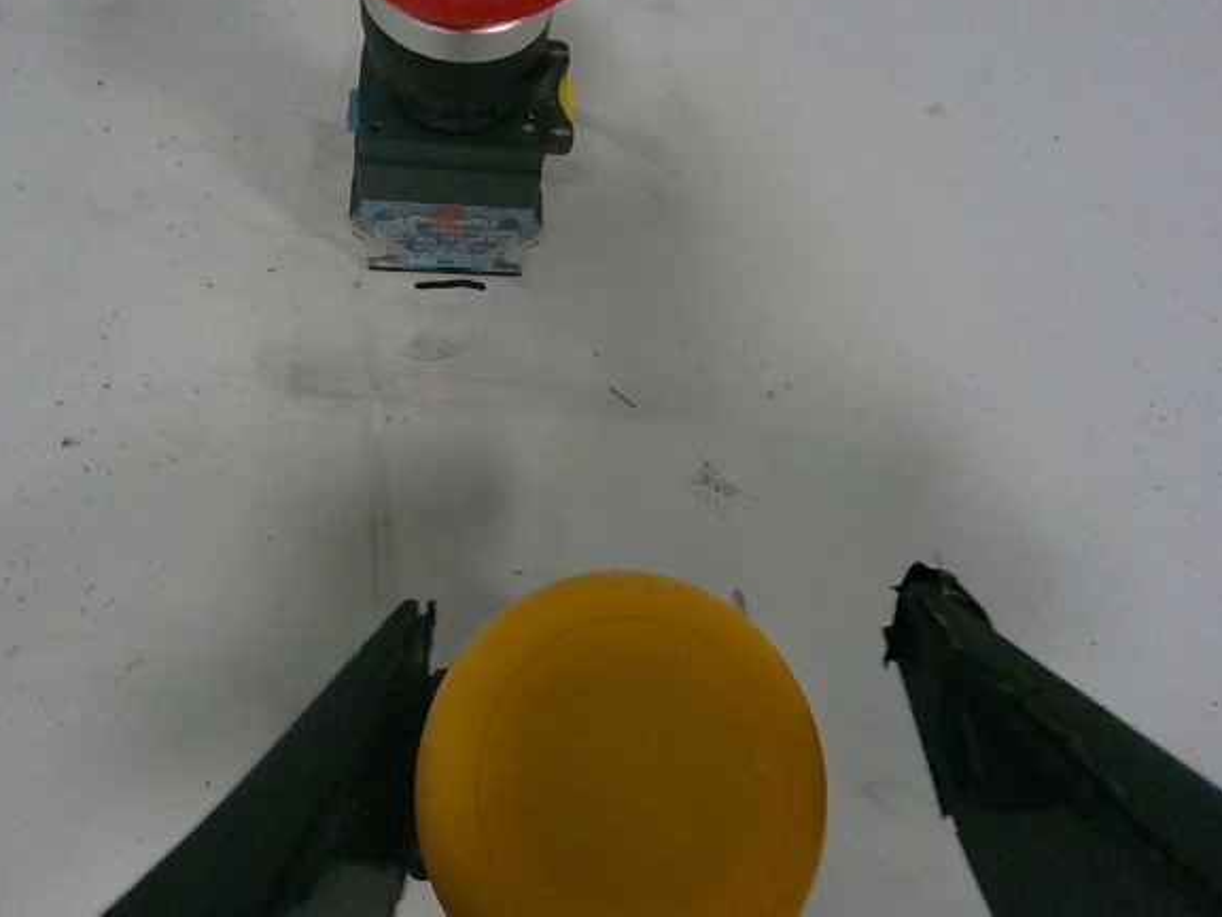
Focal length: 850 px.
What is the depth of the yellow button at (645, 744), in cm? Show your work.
Real span ≈ 3.7 cm
Endpoints: (421, 744), (819, 744)
Span in pixels = 819 - 421 = 398 px
Distance from the camera = focal length × real span / span in pixels = 850 × 3.7 / 398 = 7.9 cm
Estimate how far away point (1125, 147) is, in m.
0.22
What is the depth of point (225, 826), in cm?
6.6
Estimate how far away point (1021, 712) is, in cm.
7.6
